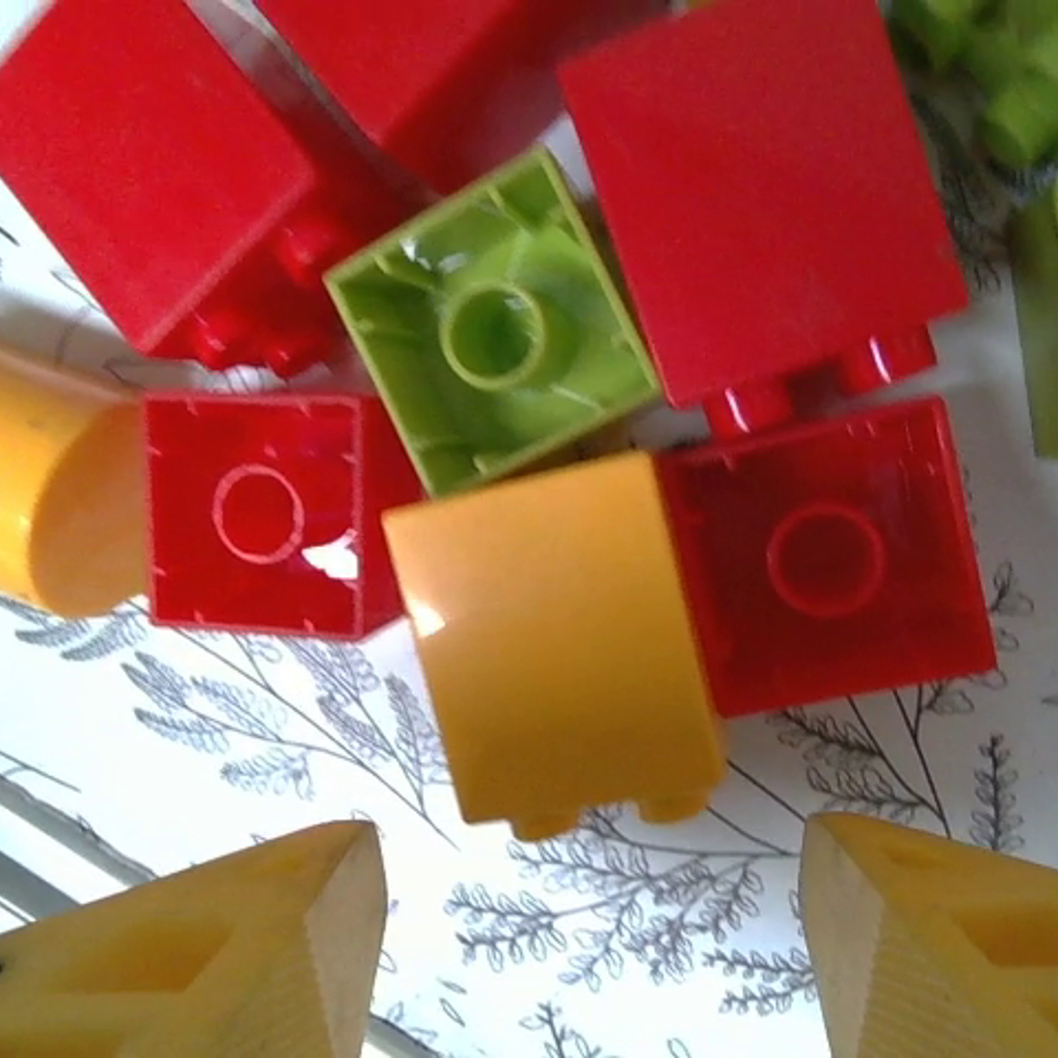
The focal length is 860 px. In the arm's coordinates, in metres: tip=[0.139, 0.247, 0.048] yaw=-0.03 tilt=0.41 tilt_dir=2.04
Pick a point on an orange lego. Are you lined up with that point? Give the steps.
Orange lego: pixel (554, 640)
Where the gripper would land: (601, 836)
Gap right in the picture ≈ -0.005 m
Gap up in the picture ≈ 0.023 m
Picture right, in the arm's axes = (cos(yaw), sin(yaw)) = (cos(-0.03), sin(-0.03)) = (1.000, -0.030)
Picture up, in the arm's axes = (-sin(yaw), cos(yaw)) = (0.030, 1.000)
Move = gap right × picture right + gap up × picture up = -0.005 × (1.000, -0.030) + 0.023 × (0.030, 1.000) = (-0.004, 0.023) m
Goal = tip + move = (0.139, 0.247) + (-0.004, 0.023) = (0.135, 0.270) m
Distance to move = √((-0.004)² + 0.023²) = 0.023 m
Lined up (within 0.02 m)? 0.023 ≥ 0.02, so no
